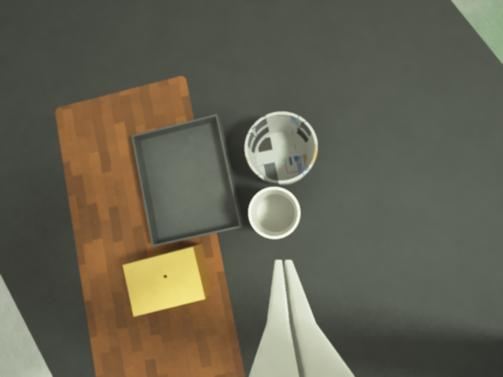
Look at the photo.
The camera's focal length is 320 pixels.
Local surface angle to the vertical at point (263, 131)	7 deg
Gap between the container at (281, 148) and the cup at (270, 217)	0.007 metres
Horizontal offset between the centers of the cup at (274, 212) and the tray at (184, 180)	0.160 metres
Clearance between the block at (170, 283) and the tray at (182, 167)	0.013 metres
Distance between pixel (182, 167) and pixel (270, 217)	0.178 metres
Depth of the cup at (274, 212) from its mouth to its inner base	0.089 metres
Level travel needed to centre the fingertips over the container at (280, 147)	0.118 metres
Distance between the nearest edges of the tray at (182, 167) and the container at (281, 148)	0.037 metres
